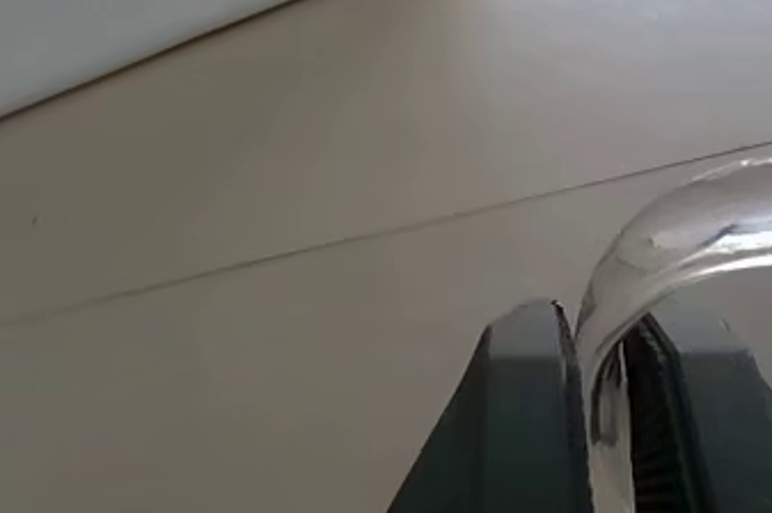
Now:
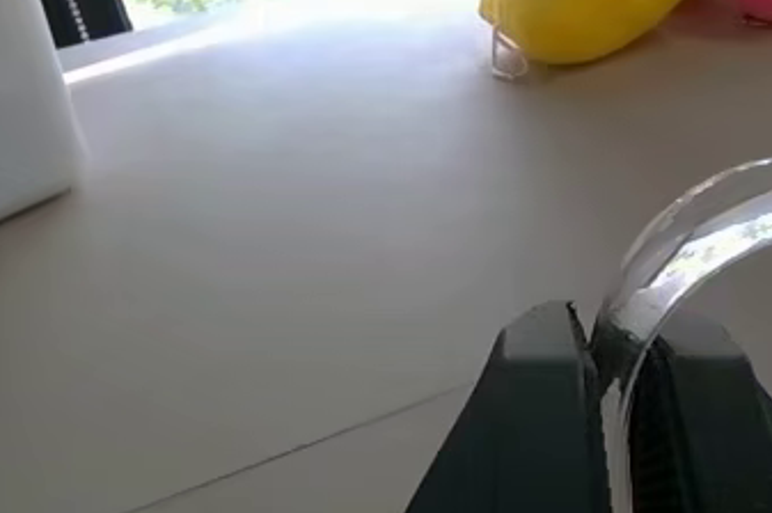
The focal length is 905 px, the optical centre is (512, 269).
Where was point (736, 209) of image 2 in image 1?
moved
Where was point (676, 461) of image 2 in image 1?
on the gripper
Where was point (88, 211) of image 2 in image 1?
out of view
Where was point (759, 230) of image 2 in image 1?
moved
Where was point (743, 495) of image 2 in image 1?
on the gripper
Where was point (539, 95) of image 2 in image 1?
out of view
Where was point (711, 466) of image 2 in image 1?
on the gripper
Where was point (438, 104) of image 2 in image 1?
out of view
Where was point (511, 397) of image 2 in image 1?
on the gripper
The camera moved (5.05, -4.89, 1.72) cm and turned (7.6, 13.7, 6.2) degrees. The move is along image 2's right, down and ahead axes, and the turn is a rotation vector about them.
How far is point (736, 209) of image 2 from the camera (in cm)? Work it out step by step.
Match in image 1: it moved, so can't triangulate
Depth by eye: about 9.1 cm
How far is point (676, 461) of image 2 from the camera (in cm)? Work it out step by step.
Match in image 1: it moves with the camera, so can't triangulate
Depth by eye: about 7.0 cm
